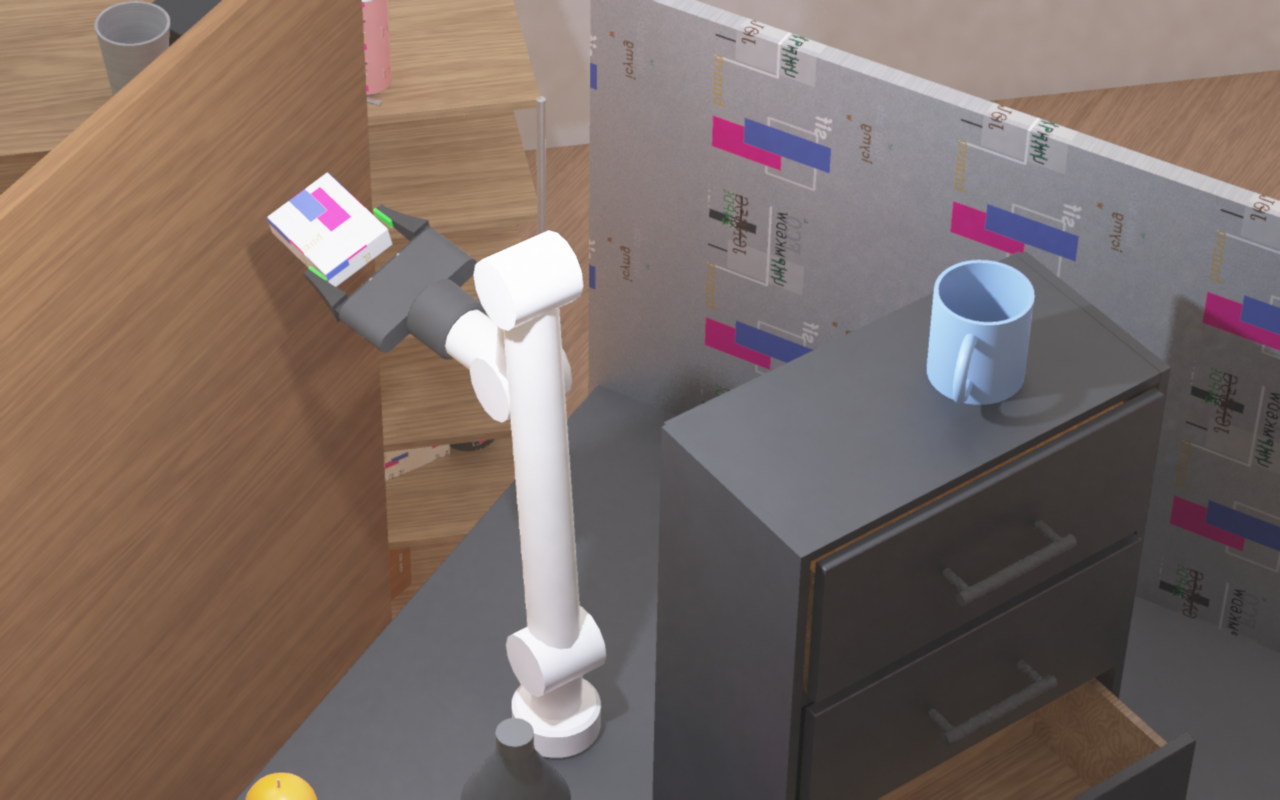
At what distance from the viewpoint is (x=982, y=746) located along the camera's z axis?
307.3 cm

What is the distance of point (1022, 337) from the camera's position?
269.4 cm

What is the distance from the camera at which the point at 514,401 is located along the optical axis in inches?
113.05

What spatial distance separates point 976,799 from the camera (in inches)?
120.23

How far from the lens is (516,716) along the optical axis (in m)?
3.093

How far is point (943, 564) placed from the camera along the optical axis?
269.7cm

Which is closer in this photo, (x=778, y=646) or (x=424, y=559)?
(x=778, y=646)

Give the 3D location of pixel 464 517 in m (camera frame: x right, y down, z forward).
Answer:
(-0.217, 0.145, 4.280)

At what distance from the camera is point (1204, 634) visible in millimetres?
3226

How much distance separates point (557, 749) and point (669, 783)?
0.171 m

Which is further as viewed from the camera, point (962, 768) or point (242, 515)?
point (242, 515)

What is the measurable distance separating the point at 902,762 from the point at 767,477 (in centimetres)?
31.6

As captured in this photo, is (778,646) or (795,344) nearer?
(778,646)

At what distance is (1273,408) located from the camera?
119.52 inches

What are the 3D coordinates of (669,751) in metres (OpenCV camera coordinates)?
(0.025, 0.297, 2.923)

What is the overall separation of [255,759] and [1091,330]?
1.296 m

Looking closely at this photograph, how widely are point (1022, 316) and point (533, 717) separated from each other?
666 millimetres
